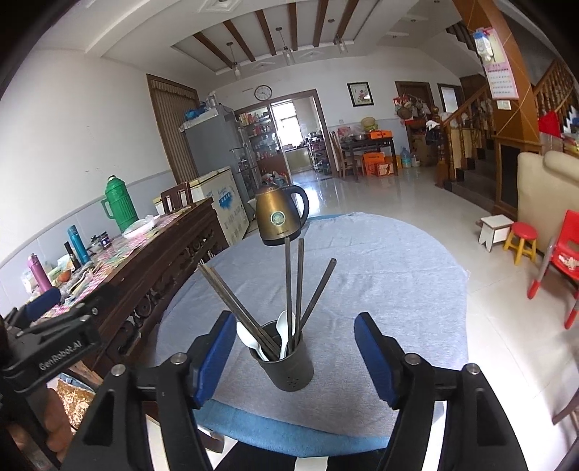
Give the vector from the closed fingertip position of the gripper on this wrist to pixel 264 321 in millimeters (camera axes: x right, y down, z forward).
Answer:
(-67, 113, 359)

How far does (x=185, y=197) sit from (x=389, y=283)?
59.51 inches

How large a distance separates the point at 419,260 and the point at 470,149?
3.217 m

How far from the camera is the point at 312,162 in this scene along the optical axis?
15.850 ft

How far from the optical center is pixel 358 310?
442 millimetres

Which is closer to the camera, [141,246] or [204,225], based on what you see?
[141,246]

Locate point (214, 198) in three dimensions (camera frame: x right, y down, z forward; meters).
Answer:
(-0.769, -0.555, 2.014)

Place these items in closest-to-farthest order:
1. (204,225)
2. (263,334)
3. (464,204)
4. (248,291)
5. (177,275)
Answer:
(263,334) → (248,291) → (177,275) → (204,225) → (464,204)

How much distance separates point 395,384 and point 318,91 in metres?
5.074

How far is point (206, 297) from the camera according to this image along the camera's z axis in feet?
2.075

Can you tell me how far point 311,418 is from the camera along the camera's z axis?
26.5 cm

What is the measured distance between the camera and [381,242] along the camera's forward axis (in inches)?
25.52

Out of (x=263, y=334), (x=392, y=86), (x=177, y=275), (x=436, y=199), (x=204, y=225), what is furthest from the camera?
(x=392, y=86)

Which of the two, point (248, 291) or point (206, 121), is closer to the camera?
point (248, 291)

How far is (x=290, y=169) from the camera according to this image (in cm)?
494.2

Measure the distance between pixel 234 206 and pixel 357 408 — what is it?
2.573 metres

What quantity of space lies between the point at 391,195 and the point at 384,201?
0.238 m

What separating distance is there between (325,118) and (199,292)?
461.9cm

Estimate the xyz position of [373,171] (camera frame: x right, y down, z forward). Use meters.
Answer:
(1.588, -1.657, 3.989)

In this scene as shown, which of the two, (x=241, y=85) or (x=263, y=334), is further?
(x=241, y=85)

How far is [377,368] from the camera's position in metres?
0.082

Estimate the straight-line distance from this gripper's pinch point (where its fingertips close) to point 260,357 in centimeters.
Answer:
22.1

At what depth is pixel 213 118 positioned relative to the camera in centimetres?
252.3

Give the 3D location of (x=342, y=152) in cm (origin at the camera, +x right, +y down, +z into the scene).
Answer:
(101.0, -214.0, 419.0)

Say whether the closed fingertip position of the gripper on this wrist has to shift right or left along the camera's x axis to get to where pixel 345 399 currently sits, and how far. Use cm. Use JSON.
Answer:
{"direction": "right", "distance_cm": 7.8}

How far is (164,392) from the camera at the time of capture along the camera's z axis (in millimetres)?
58

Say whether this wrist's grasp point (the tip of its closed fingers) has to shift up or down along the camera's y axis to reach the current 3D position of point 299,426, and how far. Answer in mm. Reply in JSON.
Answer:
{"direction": "down", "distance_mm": 216}
